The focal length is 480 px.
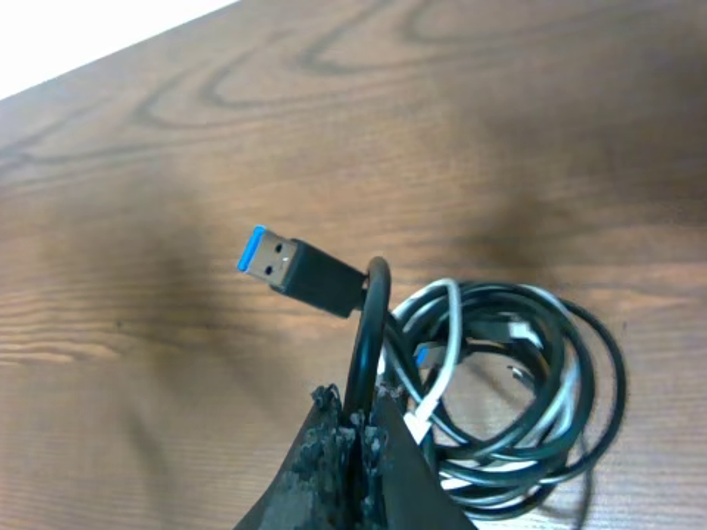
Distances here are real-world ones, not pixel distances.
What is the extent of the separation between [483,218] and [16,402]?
1.592ft

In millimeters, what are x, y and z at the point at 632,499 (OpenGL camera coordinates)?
(157, -132, -271)

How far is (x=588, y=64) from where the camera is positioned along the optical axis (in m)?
0.332

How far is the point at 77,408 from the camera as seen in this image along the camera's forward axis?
0.441 meters

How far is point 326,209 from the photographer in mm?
386

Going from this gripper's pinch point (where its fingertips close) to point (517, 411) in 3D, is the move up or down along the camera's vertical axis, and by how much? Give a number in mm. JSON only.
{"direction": "down", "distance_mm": 58}

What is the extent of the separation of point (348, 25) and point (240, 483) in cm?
39.0

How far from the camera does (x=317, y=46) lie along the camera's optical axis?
1.395 feet

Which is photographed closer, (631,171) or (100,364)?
(631,171)

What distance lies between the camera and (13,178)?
0.557 metres

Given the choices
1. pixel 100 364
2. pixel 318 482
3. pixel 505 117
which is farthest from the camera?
pixel 100 364

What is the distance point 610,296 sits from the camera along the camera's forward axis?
0.974 ft

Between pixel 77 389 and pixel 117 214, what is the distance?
0.174m

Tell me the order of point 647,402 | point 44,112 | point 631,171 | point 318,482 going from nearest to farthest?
1. point 318,482
2. point 647,402
3. point 631,171
4. point 44,112

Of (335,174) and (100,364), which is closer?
(335,174)

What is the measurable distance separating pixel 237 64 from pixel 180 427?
33.7 centimetres

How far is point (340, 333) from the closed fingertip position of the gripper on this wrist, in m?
0.264

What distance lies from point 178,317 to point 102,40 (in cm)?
33.7

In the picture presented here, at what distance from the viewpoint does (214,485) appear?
0.371m

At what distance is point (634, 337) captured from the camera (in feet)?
0.943

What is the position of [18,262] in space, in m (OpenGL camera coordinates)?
(-0.373, 0.003, -0.520)

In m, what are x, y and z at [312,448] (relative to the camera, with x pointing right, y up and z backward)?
(-0.006, -0.029, -0.075)

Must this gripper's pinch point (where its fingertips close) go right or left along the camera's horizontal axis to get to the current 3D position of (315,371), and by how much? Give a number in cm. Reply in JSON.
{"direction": "left", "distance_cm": 2.6}

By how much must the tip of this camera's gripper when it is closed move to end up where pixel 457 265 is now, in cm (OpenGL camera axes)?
(7.5, 3.4, -24.2)

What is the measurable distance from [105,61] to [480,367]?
20.68 inches

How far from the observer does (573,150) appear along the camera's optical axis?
0.324m

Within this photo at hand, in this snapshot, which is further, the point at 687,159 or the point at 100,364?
the point at 100,364
